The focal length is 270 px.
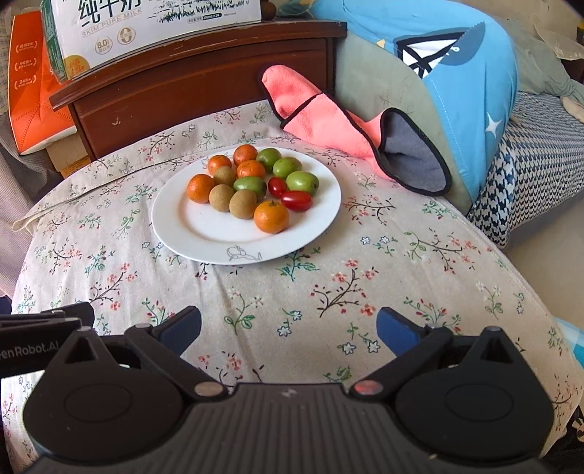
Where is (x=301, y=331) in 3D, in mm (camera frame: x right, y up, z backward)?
(10, -63, -193)

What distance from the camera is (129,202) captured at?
310mm

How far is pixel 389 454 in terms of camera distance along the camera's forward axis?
0.035m

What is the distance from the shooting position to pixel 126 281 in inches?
9.13

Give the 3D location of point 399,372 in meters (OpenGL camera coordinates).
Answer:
(0.029, -0.033, -0.061)

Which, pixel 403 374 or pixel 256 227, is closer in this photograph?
pixel 403 374

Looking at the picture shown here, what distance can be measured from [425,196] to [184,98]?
37.9 cm

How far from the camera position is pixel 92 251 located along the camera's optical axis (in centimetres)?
26.2

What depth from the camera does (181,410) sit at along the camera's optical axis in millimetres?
47

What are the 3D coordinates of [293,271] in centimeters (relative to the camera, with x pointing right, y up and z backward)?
(0.4, -2.2, -23.1)

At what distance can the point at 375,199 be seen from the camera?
0.290 meters

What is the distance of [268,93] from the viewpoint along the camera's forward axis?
38.8 centimetres

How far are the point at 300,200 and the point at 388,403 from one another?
0.740ft

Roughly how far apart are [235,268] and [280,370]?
0.321 feet

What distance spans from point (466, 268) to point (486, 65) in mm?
210

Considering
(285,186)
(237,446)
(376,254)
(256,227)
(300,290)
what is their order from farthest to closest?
1. (285,186)
2. (256,227)
3. (376,254)
4. (300,290)
5. (237,446)

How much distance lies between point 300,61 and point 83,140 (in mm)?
395

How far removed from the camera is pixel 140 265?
0.243m

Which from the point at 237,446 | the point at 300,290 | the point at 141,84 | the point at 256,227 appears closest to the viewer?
the point at 237,446

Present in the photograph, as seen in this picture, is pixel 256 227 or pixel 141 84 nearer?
pixel 256 227

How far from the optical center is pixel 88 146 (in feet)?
1.146

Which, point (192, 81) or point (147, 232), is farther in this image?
point (192, 81)

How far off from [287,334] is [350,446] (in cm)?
15.5
